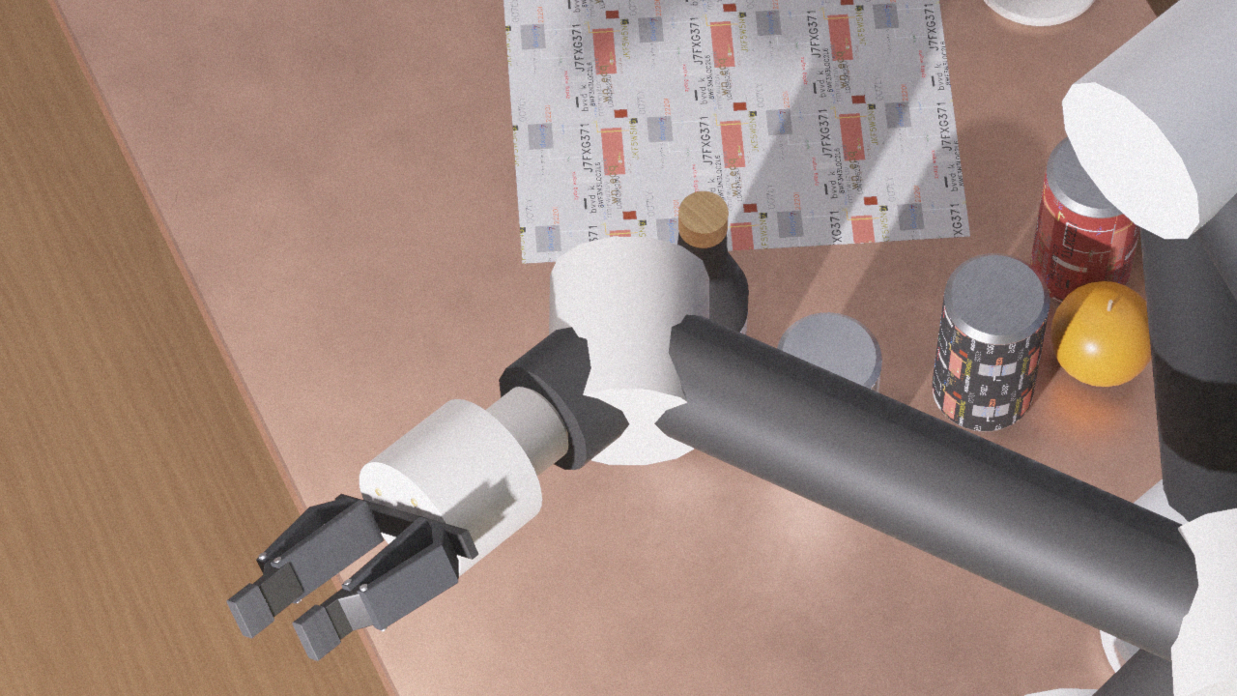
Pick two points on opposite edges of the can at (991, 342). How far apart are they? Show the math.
True span ≈ 6.5 cm
Edges: (939, 335), (1041, 349)
Span in pixels = √((1041 − 939)² + (349 − 335)²) = 103 px
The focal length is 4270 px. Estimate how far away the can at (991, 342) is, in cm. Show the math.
Depth = focal length × true span ÷ span in pixels = 4270 × 6.5 ÷ 103 = 269.5 cm
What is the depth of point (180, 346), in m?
3.613
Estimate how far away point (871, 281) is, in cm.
280.8
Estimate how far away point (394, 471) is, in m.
2.339
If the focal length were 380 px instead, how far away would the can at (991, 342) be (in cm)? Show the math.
Depth = focal length × true span ÷ span in pixels = 380 × 6.5 ÷ 103 = 24.0 cm
